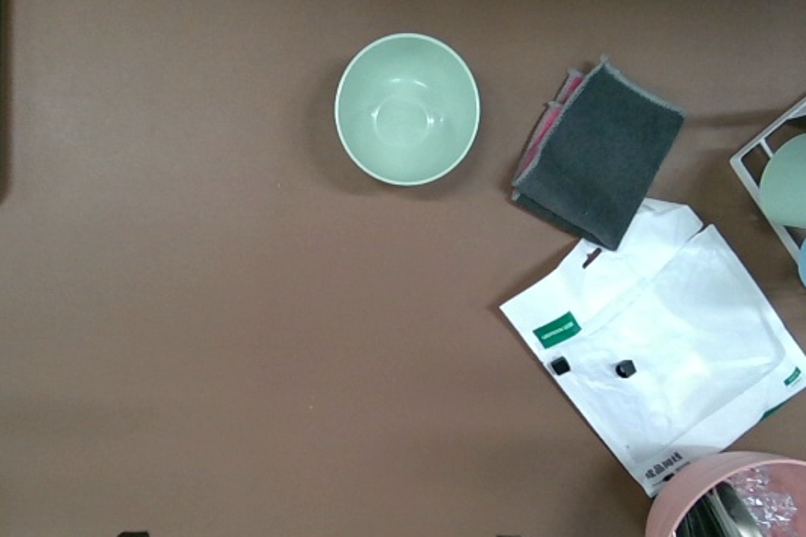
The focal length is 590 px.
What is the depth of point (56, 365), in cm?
56.0
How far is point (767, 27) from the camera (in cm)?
53.2
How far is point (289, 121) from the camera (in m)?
0.530
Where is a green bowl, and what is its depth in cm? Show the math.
Position in the image: (409, 102)
Opposite edges: (406, 34), (406, 185)
Apparent size = 185 - 34 = 151 px
Real size ≈ 12.1 cm
Depth = focal length · real size / apparent size = 590 · 12.1 / 151 = 47.3 cm
